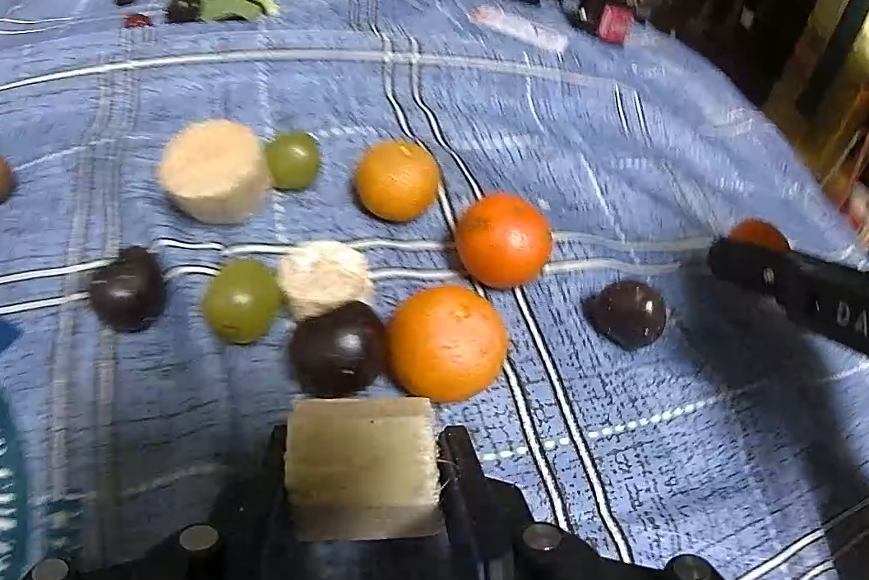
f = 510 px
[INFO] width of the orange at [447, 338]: 0.03 m.
